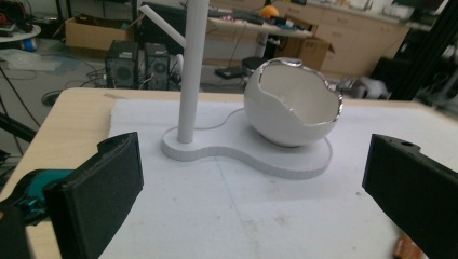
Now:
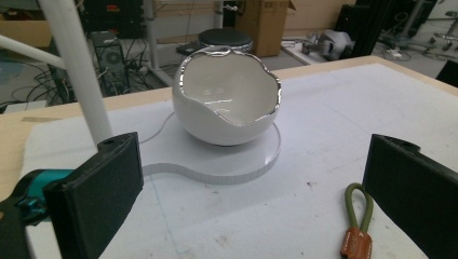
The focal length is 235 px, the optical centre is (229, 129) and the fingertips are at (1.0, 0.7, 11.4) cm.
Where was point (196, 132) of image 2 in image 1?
[260, 127]
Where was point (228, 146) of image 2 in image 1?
[284, 146]
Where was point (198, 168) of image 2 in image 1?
[260, 158]
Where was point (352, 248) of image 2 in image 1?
[404, 253]
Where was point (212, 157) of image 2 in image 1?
[270, 152]
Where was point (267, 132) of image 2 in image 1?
[320, 142]
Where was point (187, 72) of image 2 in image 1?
[264, 74]
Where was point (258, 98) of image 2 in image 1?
[317, 110]
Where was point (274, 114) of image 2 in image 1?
[334, 124]
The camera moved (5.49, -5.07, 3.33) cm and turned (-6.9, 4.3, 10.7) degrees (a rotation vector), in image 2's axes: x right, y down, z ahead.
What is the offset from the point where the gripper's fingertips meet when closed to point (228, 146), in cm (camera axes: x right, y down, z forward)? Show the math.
Same point in image 1: (284, 146)
Lens distortion: small
Corrected for the turn = (284, 146) rotated by (6.9, -4.3, -10.7) degrees = (265, 109)
Shift in x = 265 - 228 = 37 px
Pixels from centre = 265 - 229 = 36 px
Depth = (focal length * move right - pixels from centre * move ahead) / shift = (235 * 5.49 - 36 * 3.33) / 37 = (1290.15 - 119.88) / 37 = 1170.27 / 37 = 31.6 cm
Right of the camera = (x - centre x) * depth / focal length = (228 - 229) * 31.6 / 235 = -0.1 cm
Down from the camera = (y - centre y) * depth / focal length = (146 - 129) * 31.6 / 235 = 2.3 cm
Offset = (right, down, depth) - fingertips = (-0.1, 2.3, 31.6) - (1.0, 0.7, 11.4) = (-1.1, 1.6, 20.2) cm
Is that point where the fingertips would close? no
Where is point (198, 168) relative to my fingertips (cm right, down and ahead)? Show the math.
Same point in image 1: (260, 158)
Lens distortion: small
Corrected for the turn = (260, 158) rotated by (6.9, -4.3, -10.7) degrees = (244, 125)
Shift in x = 244 - 198 = 46 px
Pixels from centre = 244 - 229 = 15 px
Depth = (focal length * move right - pixels from centre * move ahead) / shift = (235 * 5.49 - 15 * 3.33) / 46 = (1290.15 - 49.95) / 46 = 1240.2 / 46 = 27.0 cm
Right of the camera = (x - centre x) * depth / focal length = (198 - 229) * 27.0 / 235 = -3.6 cm
Down from the camera = (y - centre y) * depth / focal length = (168 - 129) * 27.0 / 235 = 4.5 cm
Offset = (right, down, depth) - fingertips = (-3.6, 4.5, 27.0) - (1.0, 0.7, 11.4) = (-4.6, 3.8, 15.6) cm
Is that point where the fingertips would close? no
